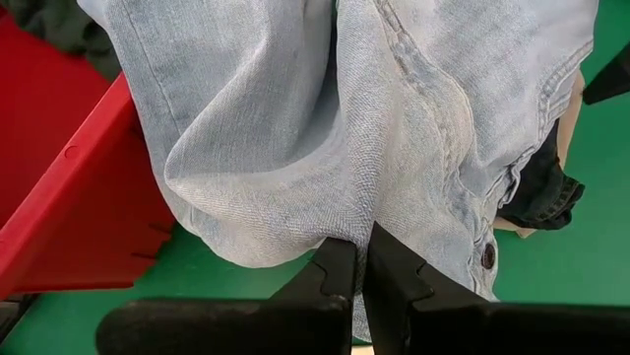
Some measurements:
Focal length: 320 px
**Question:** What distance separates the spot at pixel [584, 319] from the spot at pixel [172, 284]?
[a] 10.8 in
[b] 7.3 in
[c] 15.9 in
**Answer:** c

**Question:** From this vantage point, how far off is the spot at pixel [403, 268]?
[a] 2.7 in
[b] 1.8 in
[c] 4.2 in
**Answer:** a

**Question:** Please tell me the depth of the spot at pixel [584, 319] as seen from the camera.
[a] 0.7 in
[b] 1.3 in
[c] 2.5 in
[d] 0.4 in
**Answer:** b

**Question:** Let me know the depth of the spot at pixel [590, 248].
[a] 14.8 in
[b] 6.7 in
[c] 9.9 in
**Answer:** a

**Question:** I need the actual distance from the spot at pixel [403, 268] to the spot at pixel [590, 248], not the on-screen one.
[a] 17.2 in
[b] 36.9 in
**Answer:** a

